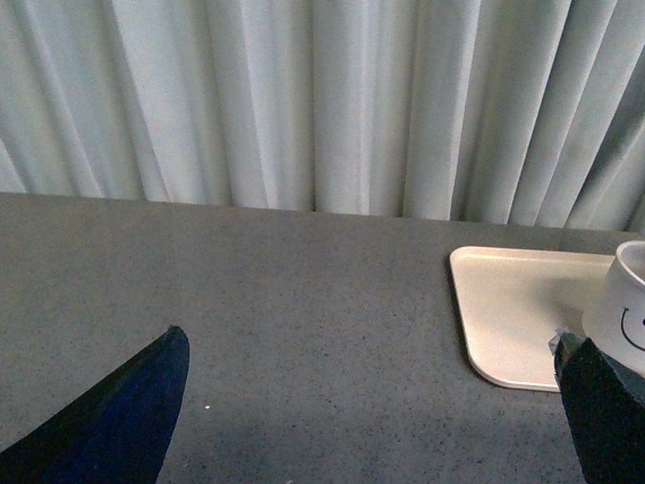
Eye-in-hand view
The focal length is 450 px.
[request] Point (x=225, y=416) and point (x=108, y=101): distance in millimeters? Digits only.
[reply] 506
[request] If I drew a straight line from point (x=481, y=440) to point (x=259, y=443), how long would it be in millimeters? Digits only.
[reply] 176
[request] Need to know how much deeper point (x=108, y=101) is than point (x=380, y=325). I need it in millimeters. Digits only.
[reply] 182
[request] Estimate the camera's range to point (x=526, y=482). I need it in millimeters. Digits only.
[reply] 324
[request] Need depth of point (x=225, y=416) from the camera. I need it in millimeters. Digits only.
[reply] 372
